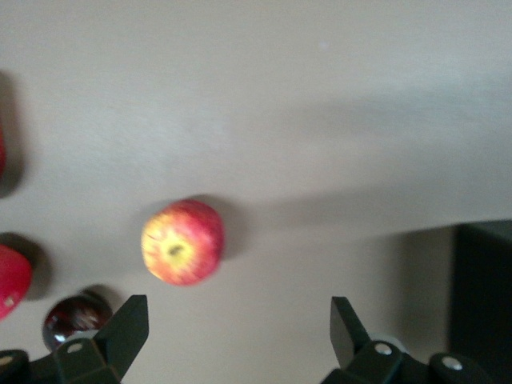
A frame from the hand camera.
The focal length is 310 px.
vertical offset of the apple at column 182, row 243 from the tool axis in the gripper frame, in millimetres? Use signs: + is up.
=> 16
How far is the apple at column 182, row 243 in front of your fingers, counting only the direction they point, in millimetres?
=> 85
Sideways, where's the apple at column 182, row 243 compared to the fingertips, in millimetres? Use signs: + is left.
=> 51
